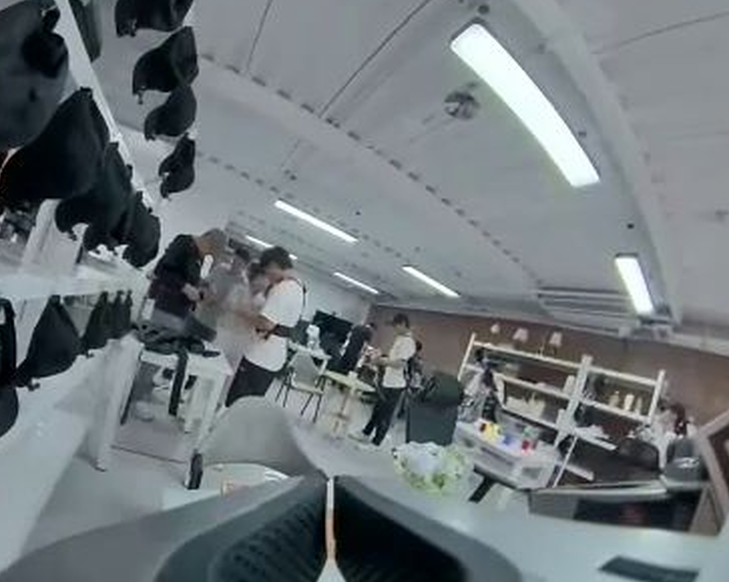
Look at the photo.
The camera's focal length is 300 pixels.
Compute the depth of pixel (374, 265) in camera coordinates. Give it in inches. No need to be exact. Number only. 208
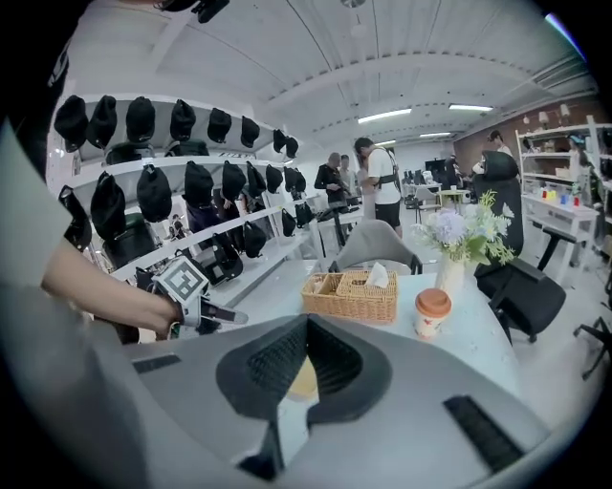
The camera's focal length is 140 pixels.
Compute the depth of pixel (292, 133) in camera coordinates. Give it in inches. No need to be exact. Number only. 110
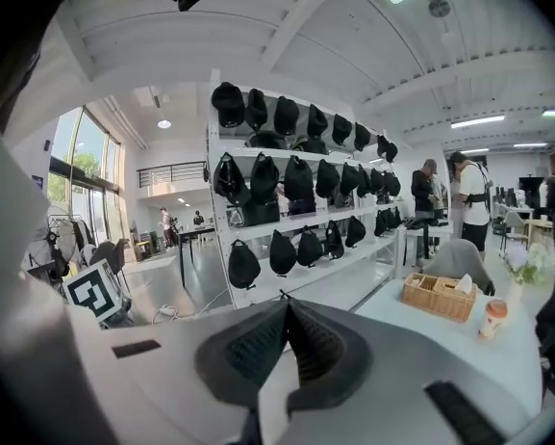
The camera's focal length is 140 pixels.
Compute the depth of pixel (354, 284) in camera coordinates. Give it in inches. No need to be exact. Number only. 57
